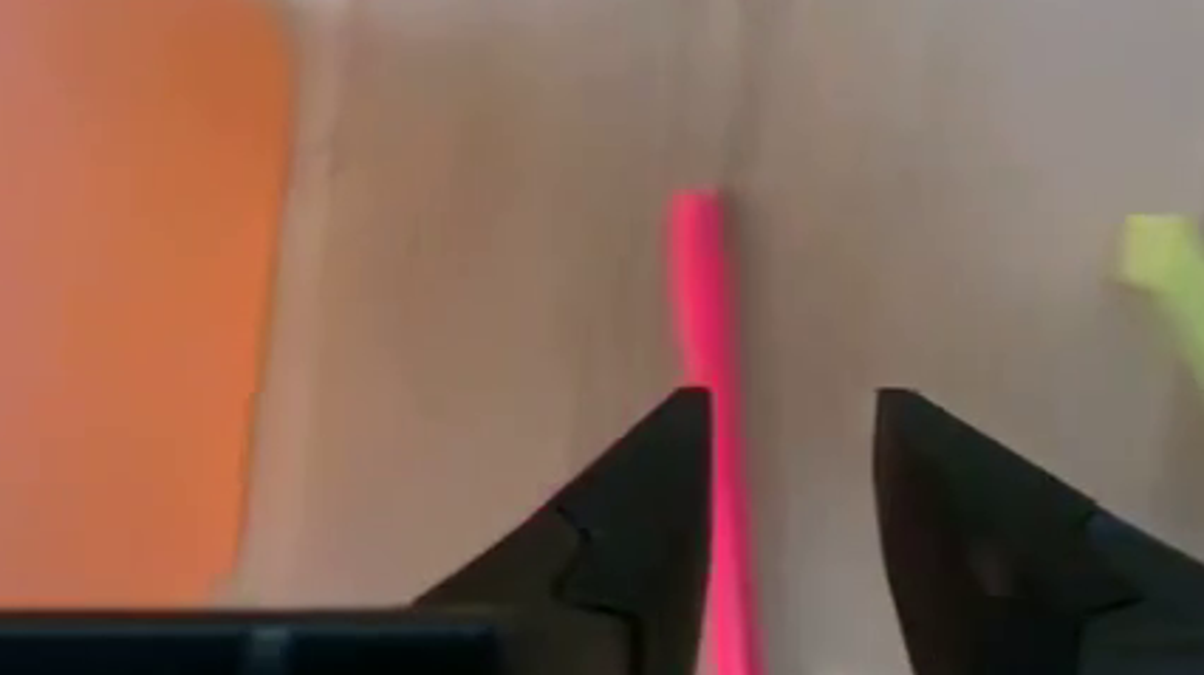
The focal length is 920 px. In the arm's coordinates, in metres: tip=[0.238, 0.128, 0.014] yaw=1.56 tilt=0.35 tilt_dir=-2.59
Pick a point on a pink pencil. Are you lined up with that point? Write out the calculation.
Pink pencil: at (696, 216)
Spot straight below the gripper: (832, 387)
Error right in the picture ≈ -0.021 m
Error up in the picture ≈ 0.027 m
Picture right, in the arm's axes = (cos(yaw), sin(yaw)) = (cos(1.56), sin(1.56)) = (0.011, 1.000)
Picture up, in the arm's axes = (-sin(yaw), cos(yaw)) = (-1.000, 0.011)
Move = error right × picture right + error up × picture up = -0.021 × (0.011, 1.000) + 0.027 × (-1.000, 0.011) = (-0.027, -0.021) m
Target = tip + move = (0.238, 0.128) + (-0.027, -0.021) = (0.211, 0.107) m
Length of the move = √((-0.027)² + (-0.021)²) = 0.034 m
Lined up (within 0.02 m)? 0.034 ≥ 0.02, so no
